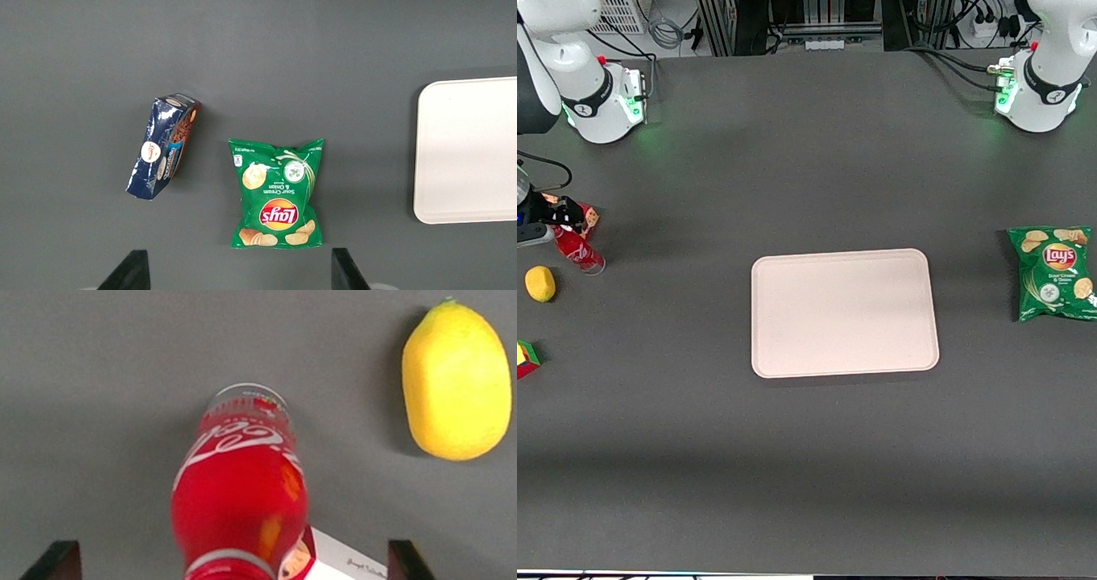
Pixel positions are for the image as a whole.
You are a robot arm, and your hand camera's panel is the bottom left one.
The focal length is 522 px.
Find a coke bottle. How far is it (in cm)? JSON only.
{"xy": [234, 558], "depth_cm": 13.8}
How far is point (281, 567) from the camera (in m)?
0.163
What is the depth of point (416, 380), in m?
0.266
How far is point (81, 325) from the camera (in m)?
0.291
